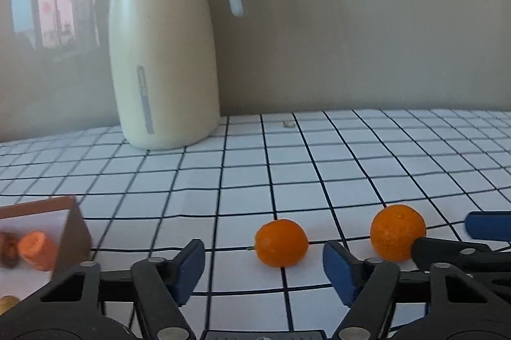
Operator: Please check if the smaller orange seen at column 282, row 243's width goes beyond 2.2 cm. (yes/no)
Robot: Yes.
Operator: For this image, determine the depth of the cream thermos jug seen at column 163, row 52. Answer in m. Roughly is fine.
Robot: 0.31 m.
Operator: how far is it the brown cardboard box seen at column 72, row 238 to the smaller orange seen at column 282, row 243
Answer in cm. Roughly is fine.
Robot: 14 cm.
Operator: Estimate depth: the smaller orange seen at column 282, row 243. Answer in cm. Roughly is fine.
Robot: 19 cm.
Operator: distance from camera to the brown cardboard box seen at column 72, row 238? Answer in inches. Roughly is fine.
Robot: 7 in.
